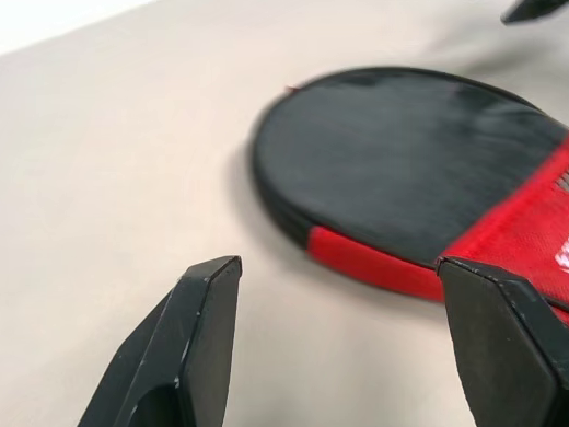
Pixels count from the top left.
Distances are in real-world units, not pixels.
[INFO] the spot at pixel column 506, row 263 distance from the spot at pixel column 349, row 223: 6.7 cm
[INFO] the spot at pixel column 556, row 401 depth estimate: 5.8 cm
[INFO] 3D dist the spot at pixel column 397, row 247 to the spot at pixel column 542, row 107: 20.1 cm
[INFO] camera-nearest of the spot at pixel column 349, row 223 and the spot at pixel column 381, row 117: the spot at pixel column 349, row 223
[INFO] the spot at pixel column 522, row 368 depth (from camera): 6.4 cm
